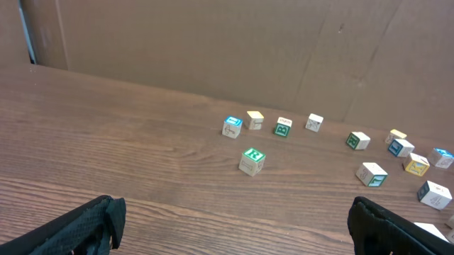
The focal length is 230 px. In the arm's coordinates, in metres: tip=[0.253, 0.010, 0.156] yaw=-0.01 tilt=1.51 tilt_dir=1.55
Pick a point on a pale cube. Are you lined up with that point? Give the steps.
Pale cube: pixel (434, 195)
Spot straight below the gripper: below the picture
Offset right in the picture ≈ 0.370 m
Offset up in the picture ≈ 0.202 m
Picture right, in the arm's axes = (cos(yaw), sin(yaw)) = (cos(-0.01), sin(-0.01)) = (1.000, -0.010)
Picture up, in the arm's axes = (-sin(yaw), cos(yaw)) = (0.010, 1.000)
Move = offset right × picture right + offset up × picture up = 0.370 × (1.000, -0.010) + 0.202 × (0.010, 1.000) = (0.372, 0.198) m
New position = tip + move = (0.253, 0.010) + (0.372, 0.198) = (0.625, 0.208) m
Distance to move = √(0.372² + 0.198²) = 0.421 m
Lined up (within 0.02 m)? 0.421 ≥ 0.02, so no
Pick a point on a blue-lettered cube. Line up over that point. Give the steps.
Blue-lettered cube: pixel (232, 122)
Spot straight below the gripper: below the picture
Offset right in the picture ≈ 0.036 m
Offset up in the picture ≈ 0.330 m
Picture right, in the arm's axes = (cos(yaw), sin(yaw)) = (cos(-0.01), sin(-0.01)) = (1.000, -0.010)
Picture up, in the arm's axes = (-sin(yaw), cos(yaw)) = (0.010, 1.000)
Move = offset right × picture right + offset up × picture up = 0.036 × (1.000, -0.010) + 0.330 × (0.010, 1.000) = (0.039, 0.330) m
New position = tip + move = (0.253, 0.010) + (0.039, 0.330) = (0.292, 0.340) m
Distance to move = √(0.039² + 0.330²) = 0.332 m
Lined up already (within 0.02 m)? 0.332 ≥ 0.02, so no
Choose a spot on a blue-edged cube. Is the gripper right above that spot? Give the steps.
Blue-edged cube: pixel (371, 173)
Spot straight below the gripper: below the picture
Offset right in the picture ≈ 0.278 m
Offset up in the picture ≈ 0.235 m
Picture right, in the arm's axes = (cos(yaw), sin(yaw)) = (cos(-0.01), sin(-0.01)) = (1.000, -0.010)
Picture up, in the arm's axes = (-sin(yaw), cos(yaw)) = (0.010, 1.000)
Move = offset right × picture right + offset up × picture up = 0.278 × (1.000, -0.010) + 0.235 × (0.010, 1.000) = (0.280, 0.232) m
New position = tip + move = (0.253, 0.010) + (0.280, 0.232) = (0.533, 0.242) m
Distance to move = √(0.280² + 0.232²) = 0.364 m
Lined up (within 0.02 m)? 0.364 ≥ 0.02, so no
